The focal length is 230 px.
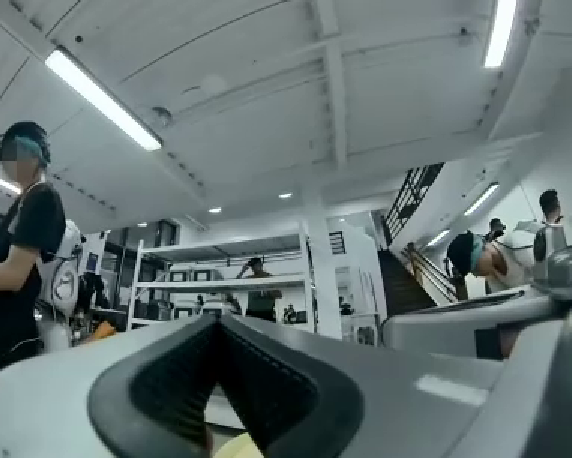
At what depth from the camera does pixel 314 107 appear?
208.5 centimetres

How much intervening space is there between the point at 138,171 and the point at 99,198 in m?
1.234

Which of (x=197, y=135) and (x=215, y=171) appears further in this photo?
(x=215, y=171)

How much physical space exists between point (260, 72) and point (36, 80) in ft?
6.762

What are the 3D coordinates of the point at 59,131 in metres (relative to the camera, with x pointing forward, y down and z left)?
(1.474, -1.052, 2.385)

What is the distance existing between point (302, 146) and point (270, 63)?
1147 mm

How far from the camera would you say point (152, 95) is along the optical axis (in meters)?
1.526

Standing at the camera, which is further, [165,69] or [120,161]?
[120,161]

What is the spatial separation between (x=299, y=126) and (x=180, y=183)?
1587 mm

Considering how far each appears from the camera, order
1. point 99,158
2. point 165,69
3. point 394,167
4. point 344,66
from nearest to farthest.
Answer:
point 165,69 → point 344,66 → point 99,158 → point 394,167

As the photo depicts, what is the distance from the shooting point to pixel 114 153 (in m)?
2.054

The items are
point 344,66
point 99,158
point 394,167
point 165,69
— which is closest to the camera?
point 165,69

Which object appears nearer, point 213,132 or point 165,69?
point 165,69

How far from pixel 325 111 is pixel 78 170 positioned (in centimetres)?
322.0

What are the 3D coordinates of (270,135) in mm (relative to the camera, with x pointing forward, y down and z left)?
(2353, -1010, 129)

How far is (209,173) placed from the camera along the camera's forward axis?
110.11 inches

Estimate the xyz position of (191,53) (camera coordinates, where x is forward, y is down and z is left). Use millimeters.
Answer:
(1294, -1337, 629)

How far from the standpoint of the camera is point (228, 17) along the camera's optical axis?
1127mm

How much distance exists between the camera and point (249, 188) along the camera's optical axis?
9.918 ft

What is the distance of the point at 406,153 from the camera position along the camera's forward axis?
2.775 metres

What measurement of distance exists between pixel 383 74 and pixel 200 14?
161.8 cm

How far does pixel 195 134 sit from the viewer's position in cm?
210.8

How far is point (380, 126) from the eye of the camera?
96.80 inches
